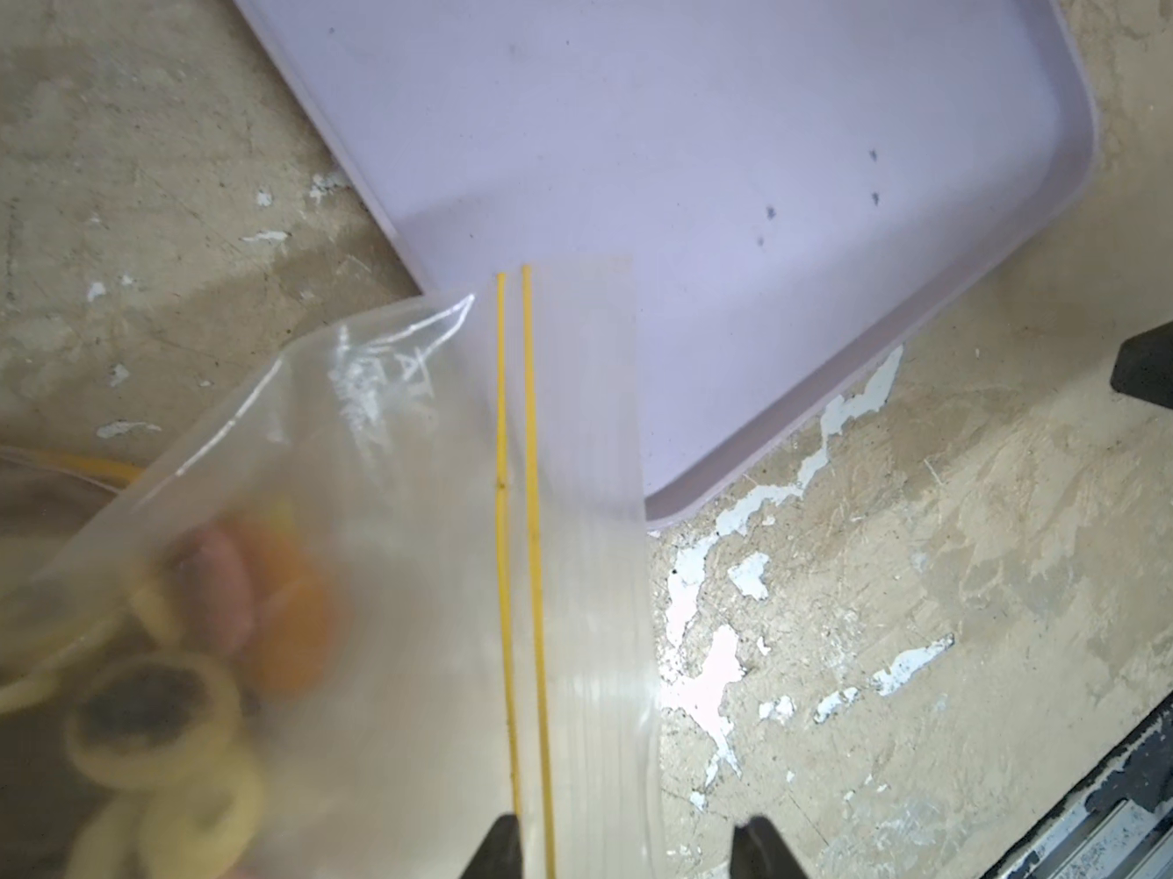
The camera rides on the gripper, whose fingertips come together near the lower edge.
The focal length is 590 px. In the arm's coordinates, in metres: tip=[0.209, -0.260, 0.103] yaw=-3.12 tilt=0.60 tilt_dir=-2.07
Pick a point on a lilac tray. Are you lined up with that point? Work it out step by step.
Lilac tray: at (814, 159)
Spot straight below the gripper: (536, 707)
Error right in the picture ~ 0.097 m
Error up in the picture ~ 0.175 m
Picture right, in the arm's axes = (cos(yaw), sin(yaw)) = (cos(-3.12), sin(-3.12)) = (-1.000, -0.022)
Picture up, in the arm's axes = (-sin(yaw), cos(yaw)) = (0.022, -1.000)
Move = error right * picture right + error up * picture up = 0.097 * (-1.000, -0.022) + 0.175 * (0.022, -1.000) = (-0.093, -0.177) m
Target = tip + move = (0.209, -0.260) + (-0.093, -0.177) = (0.116, -0.437) m
Distance to move = sqrt((-0.093)**2 + (-0.177)**2) = 0.200 m
Lined up (within 0.02 m)? 0.200 >= 0.02, so no
